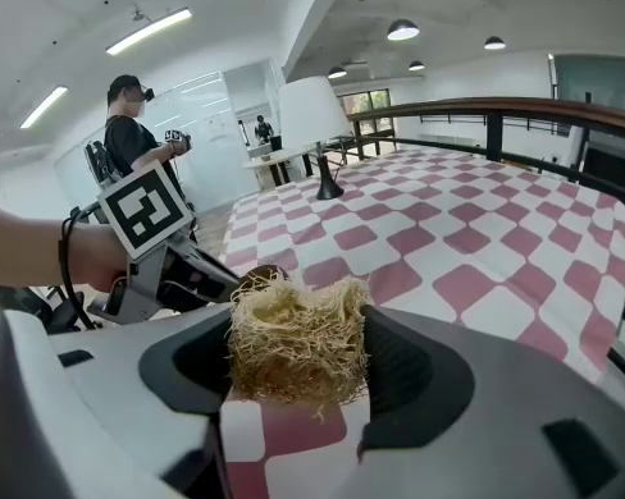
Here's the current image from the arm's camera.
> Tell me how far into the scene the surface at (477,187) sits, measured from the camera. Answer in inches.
17.2 inches
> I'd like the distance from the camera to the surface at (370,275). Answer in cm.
31.9 centimeters
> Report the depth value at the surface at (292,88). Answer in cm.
39.7 centimeters
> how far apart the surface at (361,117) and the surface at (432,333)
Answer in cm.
178.6 centimeters
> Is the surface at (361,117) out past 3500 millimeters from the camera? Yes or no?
no
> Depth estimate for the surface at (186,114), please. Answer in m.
2.514 meters
